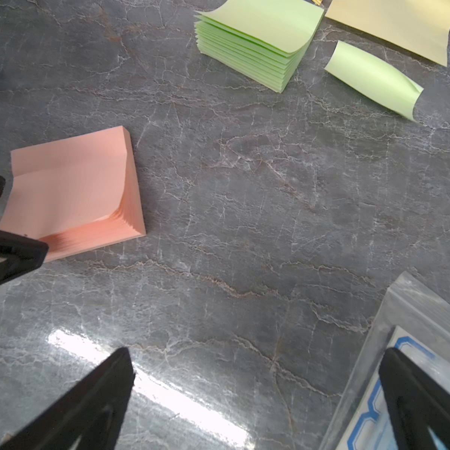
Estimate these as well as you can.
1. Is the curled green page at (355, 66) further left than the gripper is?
No
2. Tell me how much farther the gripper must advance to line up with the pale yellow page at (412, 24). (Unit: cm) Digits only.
20.8
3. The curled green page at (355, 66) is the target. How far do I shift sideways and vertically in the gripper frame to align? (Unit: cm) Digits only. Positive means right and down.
8.0, -9.9
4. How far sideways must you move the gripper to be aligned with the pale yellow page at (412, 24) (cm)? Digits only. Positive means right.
13.5
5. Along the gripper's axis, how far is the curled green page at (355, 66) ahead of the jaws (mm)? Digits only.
176
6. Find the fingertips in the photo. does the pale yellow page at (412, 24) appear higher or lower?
Higher
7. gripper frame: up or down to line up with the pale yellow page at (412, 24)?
up
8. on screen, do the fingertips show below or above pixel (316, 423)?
Above
